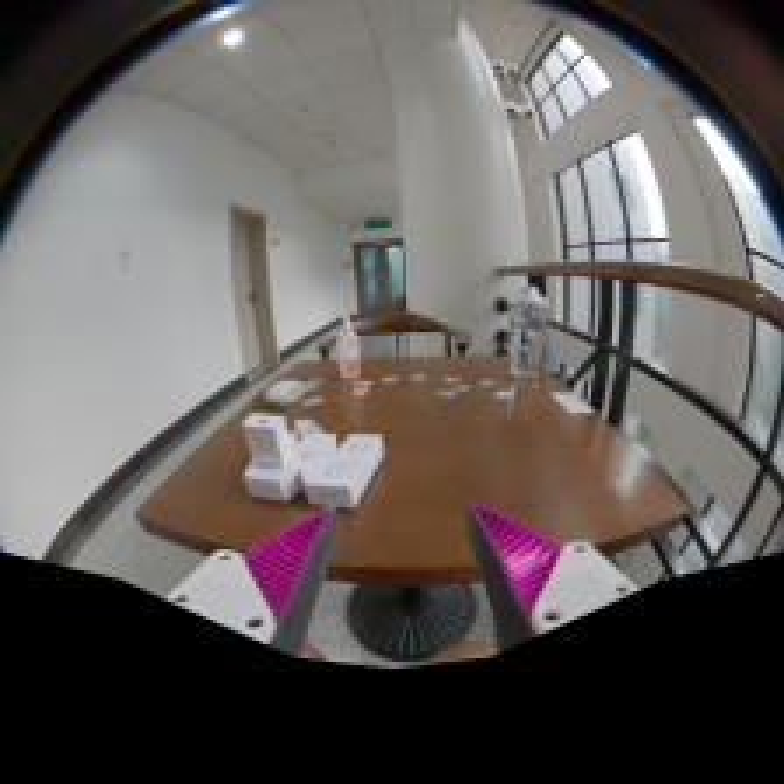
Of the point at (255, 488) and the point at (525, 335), the point at (525, 335) is higher.
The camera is 0.22m above the table.
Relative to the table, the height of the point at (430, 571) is 0.00m.
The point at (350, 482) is 0.04m above the table.
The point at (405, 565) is 0.00m above the table.
